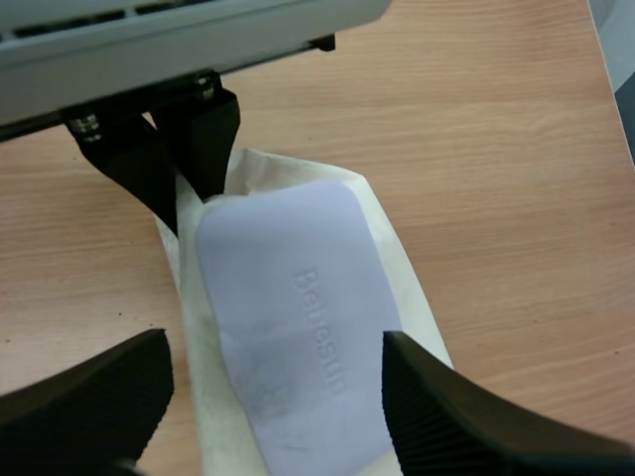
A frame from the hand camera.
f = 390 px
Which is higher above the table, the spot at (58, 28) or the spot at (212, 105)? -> the spot at (58, 28)
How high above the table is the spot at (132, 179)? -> 8.7cm
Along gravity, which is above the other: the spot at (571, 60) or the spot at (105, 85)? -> the spot at (105, 85)
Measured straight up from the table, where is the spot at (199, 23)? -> 16.1cm
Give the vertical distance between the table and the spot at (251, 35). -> 15.5cm
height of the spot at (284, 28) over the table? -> 15.4cm
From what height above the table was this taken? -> 22.9cm
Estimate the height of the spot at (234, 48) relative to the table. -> 15.3cm
